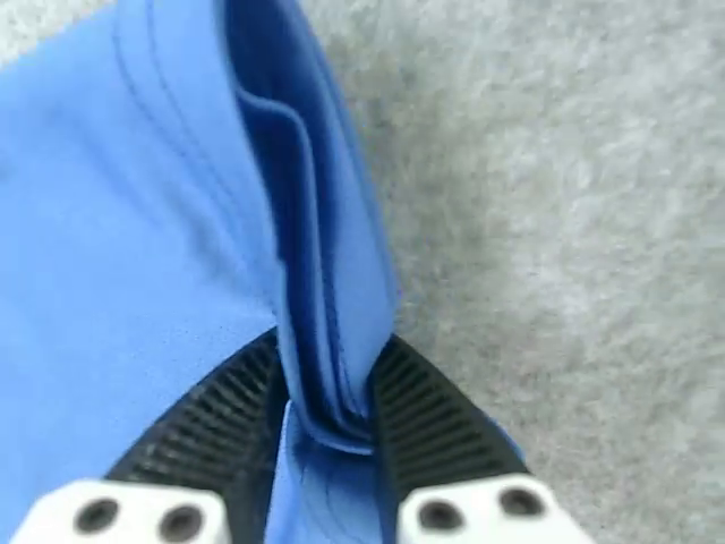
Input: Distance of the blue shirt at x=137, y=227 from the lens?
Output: 0.136 m.
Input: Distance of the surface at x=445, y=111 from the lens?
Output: 0.124 m.
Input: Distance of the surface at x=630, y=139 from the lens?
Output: 0.123 m.
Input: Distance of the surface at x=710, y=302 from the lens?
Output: 0.137 m.
